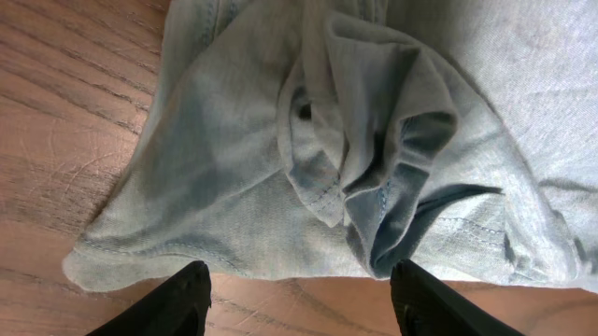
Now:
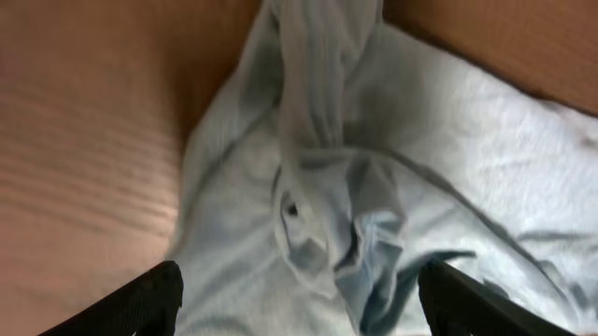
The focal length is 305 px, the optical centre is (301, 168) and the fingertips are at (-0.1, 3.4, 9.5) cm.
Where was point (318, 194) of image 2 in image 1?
[352, 80]
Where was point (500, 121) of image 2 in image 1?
[571, 33]
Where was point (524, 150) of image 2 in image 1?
[586, 75]
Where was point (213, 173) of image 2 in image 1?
[206, 44]
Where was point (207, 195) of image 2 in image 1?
[196, 72]
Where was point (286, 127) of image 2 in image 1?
out of view
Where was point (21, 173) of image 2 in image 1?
out of view
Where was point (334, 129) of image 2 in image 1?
[378, 1]
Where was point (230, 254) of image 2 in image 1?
[219, 159]
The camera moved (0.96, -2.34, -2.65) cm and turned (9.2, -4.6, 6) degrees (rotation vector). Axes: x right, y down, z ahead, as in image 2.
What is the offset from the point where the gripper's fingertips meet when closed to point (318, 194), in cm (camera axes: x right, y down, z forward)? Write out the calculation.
In image 1: (352, 80)
Lens distortion: small
Without the rotation = (352, 80) rotated by (-9.2, 4.6, -6) degrees = (369, 124)
Parallax in y = 124 - 194 = -70 px
Pixels from centre = 124 - 168 = -44 px
Depth = (focal length * move down - pixels from centre * move ahead) / parallax = (305 * (-2.34) - (-44) * (-2.65)) / (-70) = (-713.7 - 116.6) / (-70) = -830.3 / (-70) = 11.9 cm
Right of the camera = (x - centre x) * depth / focal length = (318 - 301) * 11.9 / 305 = 0.7 cm
Down from the camera = (y - centre y) * depth / focal length = (194 - 168) * 11.9 / 305 = 1.0 cm
Offset = (right, down, depth) - fingertips = (0.7, 1.0, 11.9) - (-0.1, 3.4, 9.5) = (0.8, -2.4, 2.4) cm
Would closing now pinch that exact spot? no
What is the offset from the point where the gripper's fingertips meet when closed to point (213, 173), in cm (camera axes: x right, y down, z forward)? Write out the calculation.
In image 1: (206, 44)
Lens distortion: small
Without the rotation = (206, 44) rotated by (-9.2, 4.6, -6) degrees = (227, 108)
Parallax in y = 108 - 173 = -65 px
Pixels from centre = 108 - 168 = -60 px
Depth = (focal length * move down - pixels from centre * move ahead) / parallax = (305 * (-2.34) - (-60) * (-2.65)) / (-65) = (-713.7 - 159) / (-65) = -872.7 / (-65) = 13.4 cm
Right of the camera = (x - centre x) * depth / focal length = (213 - 301) * 13.4 / 305 = -3.9 cm
Down from the camera = (y - centre y) * depth / focal length = (173 - 168) * 13.4 / 305 = 0.2 cm
Offset = (right, down, depth) - fingertips = (-3.9, 0.2, 13.4) - (-0.1, 3.4, 9.5) = (-3.8, -3.2, 3.9) cm
Would closing now pinch that exact spot? no
